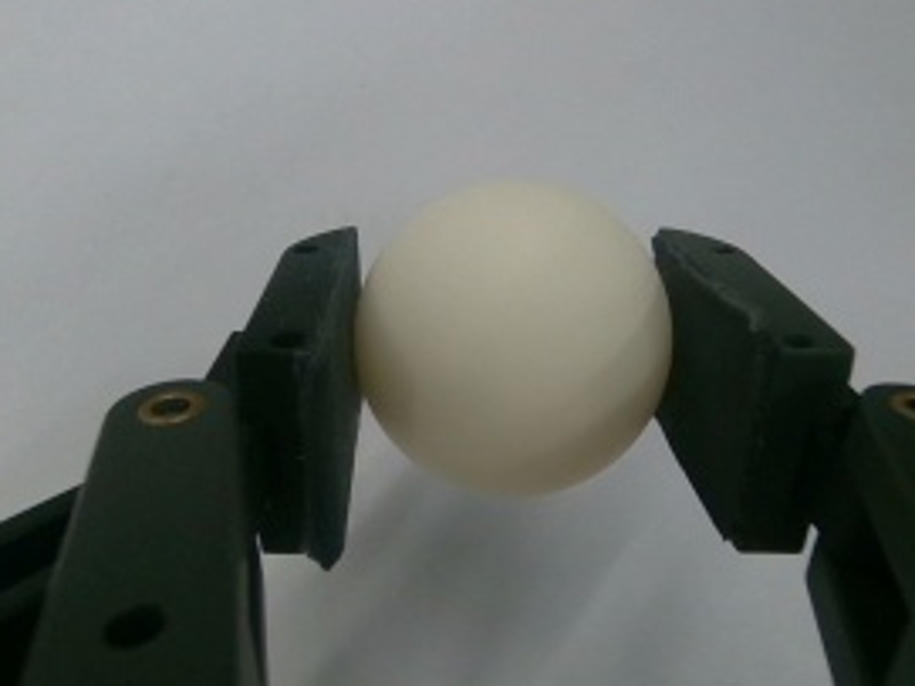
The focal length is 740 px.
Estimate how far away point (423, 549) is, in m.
0.131
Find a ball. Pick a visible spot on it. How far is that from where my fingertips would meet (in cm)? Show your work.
Where the fingertips would meet: at (490, 323), depth ≈ 10.8 cm
Ball: at (511, 319), depth ≈ 8.8 cm
Ahead = object depth − fingertip depth = 8.8 − 10.8 = -2.0 cm
Right of the fingertips ≈ 0.2 cm
Down from the fingertips ≈ 0.0 cm
Distance = √(ahead² + right² + down²) = √((-2.0)² + 0.2² + 0.0²) = 2.0 cm
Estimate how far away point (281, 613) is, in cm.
12.3
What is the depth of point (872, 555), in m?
0.075
